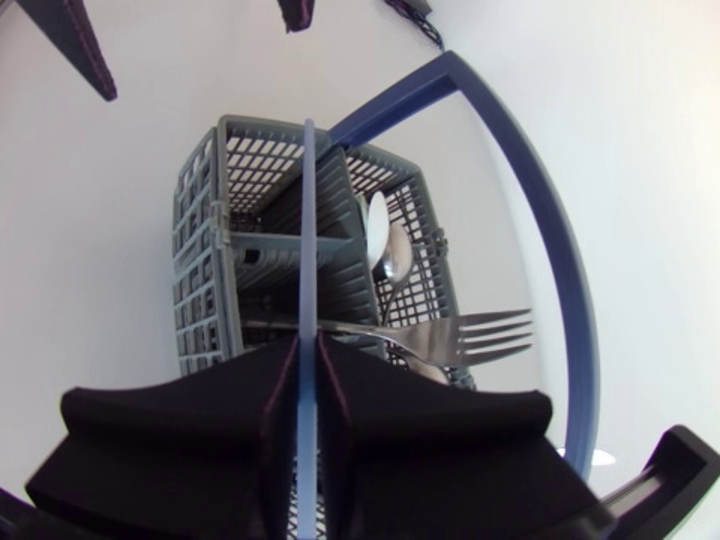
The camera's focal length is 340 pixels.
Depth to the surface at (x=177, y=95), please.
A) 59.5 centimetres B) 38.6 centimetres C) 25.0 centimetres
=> C) 25.0 centimetres
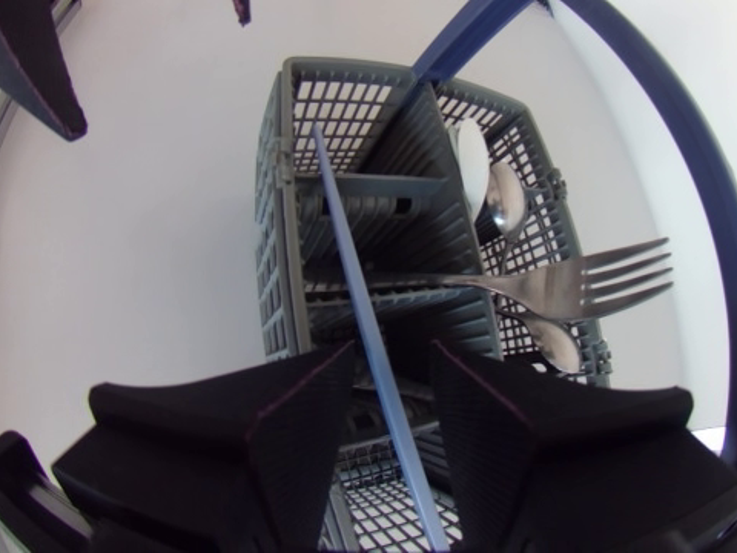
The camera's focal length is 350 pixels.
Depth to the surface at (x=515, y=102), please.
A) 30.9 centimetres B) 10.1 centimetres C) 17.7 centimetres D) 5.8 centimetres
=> C) 17.7 centimetres
